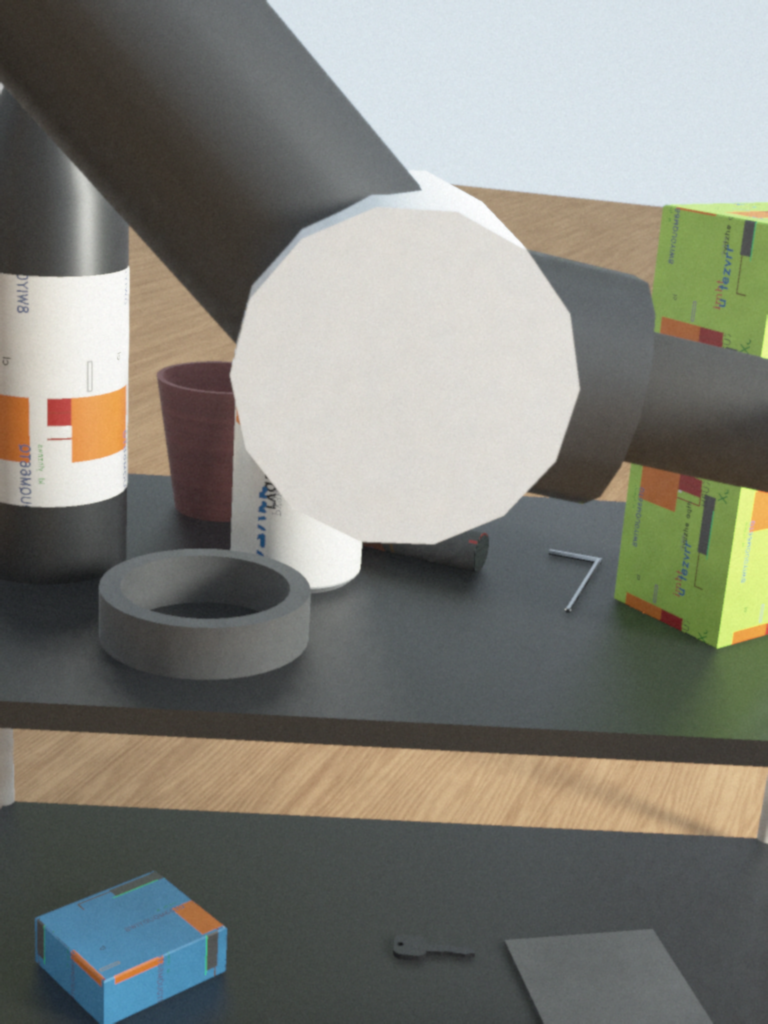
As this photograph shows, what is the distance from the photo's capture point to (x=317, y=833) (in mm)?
933

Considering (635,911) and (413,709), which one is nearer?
(413,709)

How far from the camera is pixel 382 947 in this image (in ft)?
2.699

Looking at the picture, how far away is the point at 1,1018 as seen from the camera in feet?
2.443

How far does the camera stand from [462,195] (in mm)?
461

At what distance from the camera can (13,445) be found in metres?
0.678

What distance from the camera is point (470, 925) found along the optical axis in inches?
33.40

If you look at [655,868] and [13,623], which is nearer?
[13,623]

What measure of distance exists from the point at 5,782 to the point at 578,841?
0.376 m

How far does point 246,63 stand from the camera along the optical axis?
0.392 metres

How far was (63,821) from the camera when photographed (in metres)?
0.927

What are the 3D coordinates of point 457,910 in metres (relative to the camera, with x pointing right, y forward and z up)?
(0.044, 0.862, -0.238)

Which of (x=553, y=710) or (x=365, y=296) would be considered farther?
(x=553, y=710)

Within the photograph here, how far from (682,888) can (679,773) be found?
175mm

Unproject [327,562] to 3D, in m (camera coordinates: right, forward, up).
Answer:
(-0.028, 0.705, -0.025)

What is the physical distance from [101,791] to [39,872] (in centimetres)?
12.2

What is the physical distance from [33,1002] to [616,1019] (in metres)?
0.309
